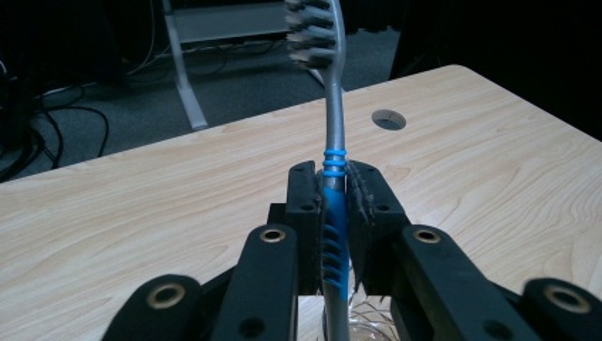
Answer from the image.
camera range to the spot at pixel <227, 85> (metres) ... 1.64
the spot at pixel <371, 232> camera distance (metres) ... 0.08
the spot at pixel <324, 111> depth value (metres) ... 0.44
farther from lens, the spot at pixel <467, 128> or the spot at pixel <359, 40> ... spot at pixel <359, 40>
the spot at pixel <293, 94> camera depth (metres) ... 1.63
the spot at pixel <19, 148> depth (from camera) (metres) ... 1.23
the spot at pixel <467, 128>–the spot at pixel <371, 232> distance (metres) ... 0.43
